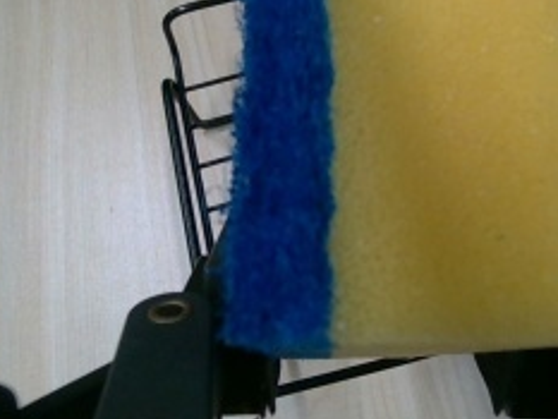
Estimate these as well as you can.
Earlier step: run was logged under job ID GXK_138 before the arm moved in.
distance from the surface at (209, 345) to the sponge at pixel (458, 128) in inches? 1.7
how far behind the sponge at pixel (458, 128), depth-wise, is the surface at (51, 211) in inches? 7.2
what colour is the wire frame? Black
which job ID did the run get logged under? The run was logged under job ID GXK_138.
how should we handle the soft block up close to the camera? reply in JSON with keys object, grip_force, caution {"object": "sponge", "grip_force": "light to moderate", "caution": "it compresses, so close slowly and avoid snagging the wire rack"}
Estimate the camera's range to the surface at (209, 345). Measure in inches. 2.7
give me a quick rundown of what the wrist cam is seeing A big yellow sponge with a blue scrubby layer fills the right side, very close to the camera. Behind it is a black wire rack on a pale, wood-grain-looking surface. Dark gripper parts show along the bottom edge.
